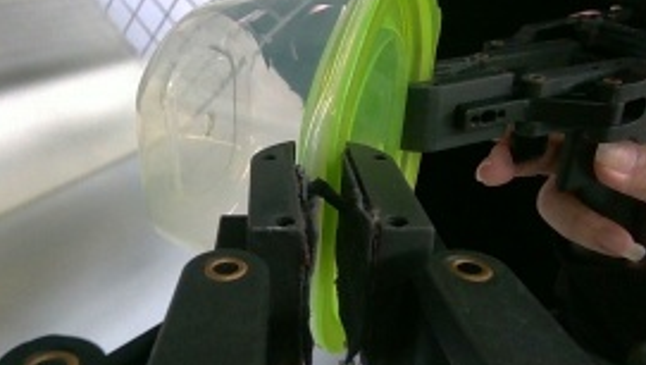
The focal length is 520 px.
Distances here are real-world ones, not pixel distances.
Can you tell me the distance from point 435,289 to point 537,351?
1.6 centimetres

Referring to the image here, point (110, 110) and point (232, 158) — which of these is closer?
point (232, 158)

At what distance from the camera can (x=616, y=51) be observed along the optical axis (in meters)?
0.20

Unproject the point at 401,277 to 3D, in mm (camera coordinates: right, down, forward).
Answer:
(12, 14, 81)

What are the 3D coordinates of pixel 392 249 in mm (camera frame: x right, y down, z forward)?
(10, 10, 79)

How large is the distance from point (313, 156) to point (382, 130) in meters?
0.07

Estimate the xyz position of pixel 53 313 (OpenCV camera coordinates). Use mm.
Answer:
(-156, 76, 285)

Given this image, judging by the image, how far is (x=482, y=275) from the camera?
7.5cm

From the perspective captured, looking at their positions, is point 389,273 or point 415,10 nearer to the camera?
point 389,273

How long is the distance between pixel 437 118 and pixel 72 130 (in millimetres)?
267

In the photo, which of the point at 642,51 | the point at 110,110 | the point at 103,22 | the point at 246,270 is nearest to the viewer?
the point at 246,270

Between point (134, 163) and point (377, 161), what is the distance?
31.8cm

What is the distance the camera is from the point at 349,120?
0.375ft

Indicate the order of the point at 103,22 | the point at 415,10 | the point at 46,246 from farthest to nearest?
the point at 103,22, the point at 46,246, the point at 415,10

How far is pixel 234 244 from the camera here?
0.289ft

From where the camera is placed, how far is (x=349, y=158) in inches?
4.23

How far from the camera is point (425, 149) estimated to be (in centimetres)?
18.3

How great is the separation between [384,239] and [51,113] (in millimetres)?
328

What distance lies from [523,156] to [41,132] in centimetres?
28.7

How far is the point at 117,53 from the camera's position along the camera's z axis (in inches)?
16.08

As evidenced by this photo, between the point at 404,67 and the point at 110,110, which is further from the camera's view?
the point at 110,110

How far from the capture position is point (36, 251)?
297 mm

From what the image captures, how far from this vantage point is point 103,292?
12.32 inches
